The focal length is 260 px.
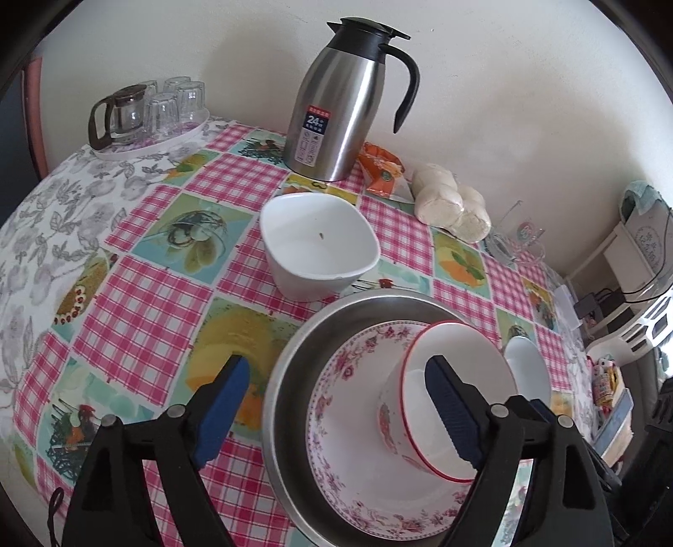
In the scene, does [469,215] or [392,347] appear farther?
[469,215]

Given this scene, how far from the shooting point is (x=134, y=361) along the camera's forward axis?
171mm

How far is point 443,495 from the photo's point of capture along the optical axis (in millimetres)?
147

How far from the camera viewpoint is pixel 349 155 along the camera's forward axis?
0.379m

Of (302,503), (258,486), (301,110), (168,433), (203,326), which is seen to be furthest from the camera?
(301,110)

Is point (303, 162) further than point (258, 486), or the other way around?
point (303, 162)

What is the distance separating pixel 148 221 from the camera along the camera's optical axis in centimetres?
25.2

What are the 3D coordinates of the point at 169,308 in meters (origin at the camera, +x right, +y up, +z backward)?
(-0.159, -0.018, -0.210)

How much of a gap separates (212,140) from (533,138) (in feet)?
2.175

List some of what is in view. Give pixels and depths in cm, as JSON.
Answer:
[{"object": "cream wall", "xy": [505, 105], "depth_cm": 33.4}, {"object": "steel flask", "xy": [337, 110], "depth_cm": 29.9}, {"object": "checked tablecloth", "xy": [139, 303], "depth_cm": 20.0}]

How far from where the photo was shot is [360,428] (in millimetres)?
177

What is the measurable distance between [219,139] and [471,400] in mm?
519

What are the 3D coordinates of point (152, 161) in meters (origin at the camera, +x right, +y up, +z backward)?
(-0.307, 0.215, -0.314)

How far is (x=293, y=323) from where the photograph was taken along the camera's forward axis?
246 mm

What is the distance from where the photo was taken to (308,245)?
301 mm

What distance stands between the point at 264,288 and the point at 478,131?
20.10 inches

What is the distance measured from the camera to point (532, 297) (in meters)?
0.417

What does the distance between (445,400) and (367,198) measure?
36.5cm
